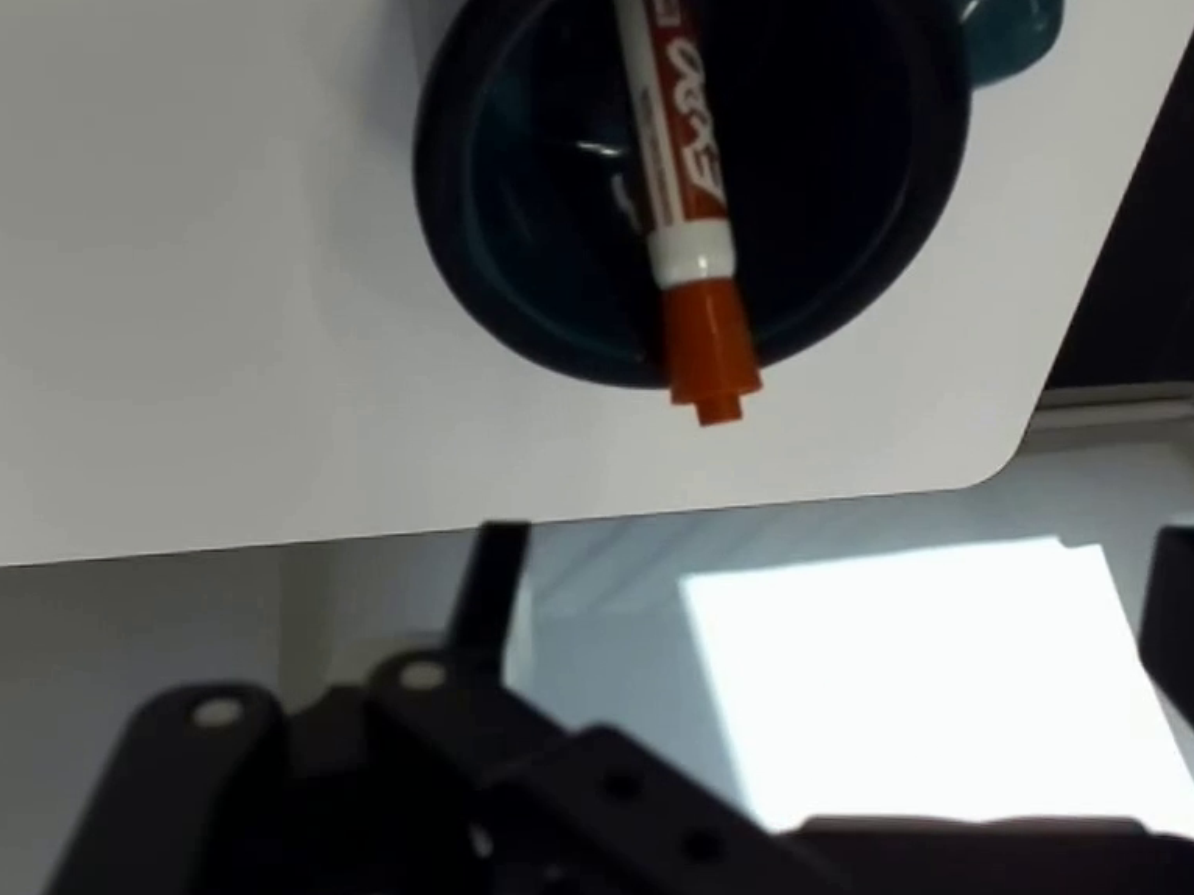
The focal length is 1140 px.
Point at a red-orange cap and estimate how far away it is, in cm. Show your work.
Pixel: (706, 336)
Edge pixels: (695, 281), (723, 422)
Apparent size = sqrt((723 - 695)^2 + (422 - 281)^2) = 144 px
Actual size ≈ 2.7 cm
Depth = focal length * actual size / apparent size = 1140 * 2.7 / 144 = 21.4 cm
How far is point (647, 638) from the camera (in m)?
1.090
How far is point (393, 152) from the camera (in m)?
0.281
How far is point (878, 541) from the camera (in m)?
1.180
